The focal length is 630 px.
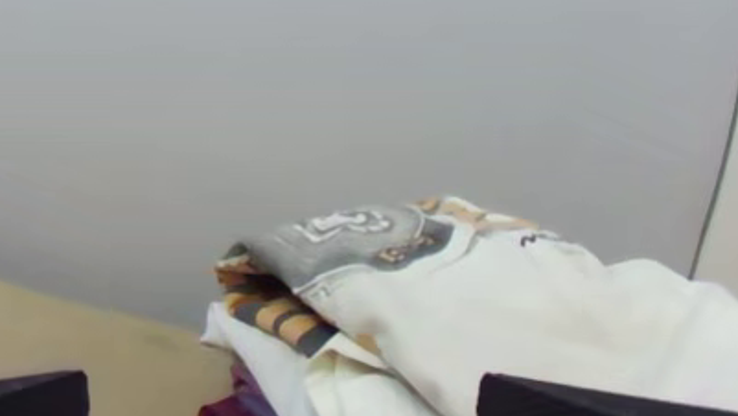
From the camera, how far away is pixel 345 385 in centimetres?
27.0

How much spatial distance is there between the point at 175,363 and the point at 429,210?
23.2 cm

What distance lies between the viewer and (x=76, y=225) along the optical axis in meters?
0.573

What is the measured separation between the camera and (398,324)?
278 millimetres

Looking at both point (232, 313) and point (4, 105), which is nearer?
point (232, 313)

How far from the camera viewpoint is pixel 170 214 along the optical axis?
1.936 ft

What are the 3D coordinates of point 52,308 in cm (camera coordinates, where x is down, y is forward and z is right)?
(8.6, 49.0, -27.0)

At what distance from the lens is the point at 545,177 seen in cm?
66.1

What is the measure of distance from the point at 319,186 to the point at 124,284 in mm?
217

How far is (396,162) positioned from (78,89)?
32.0 cm

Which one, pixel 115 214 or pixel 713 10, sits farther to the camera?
pixel 713 10

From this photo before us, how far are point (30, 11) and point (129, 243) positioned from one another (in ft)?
0.831

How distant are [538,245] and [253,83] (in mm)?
348

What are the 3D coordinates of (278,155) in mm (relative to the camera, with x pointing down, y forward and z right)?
(-51, 602, -86)

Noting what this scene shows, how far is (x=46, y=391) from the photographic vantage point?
0.267 feet

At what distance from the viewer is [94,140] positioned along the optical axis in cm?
56.4

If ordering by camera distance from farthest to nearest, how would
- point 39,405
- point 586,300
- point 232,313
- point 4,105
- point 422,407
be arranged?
point 4,105 → point 232,313 → point 586,300 → point 422,407 → point 39,405

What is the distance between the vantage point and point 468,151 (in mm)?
639

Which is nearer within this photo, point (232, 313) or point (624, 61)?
point (232, 313)

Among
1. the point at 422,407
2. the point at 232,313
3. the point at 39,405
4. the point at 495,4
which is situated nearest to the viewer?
the point at 39,405

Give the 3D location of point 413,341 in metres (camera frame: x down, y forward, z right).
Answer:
(0.058, 0.273, 0.020)

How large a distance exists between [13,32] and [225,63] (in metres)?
0.216

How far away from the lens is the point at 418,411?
261 millimetres
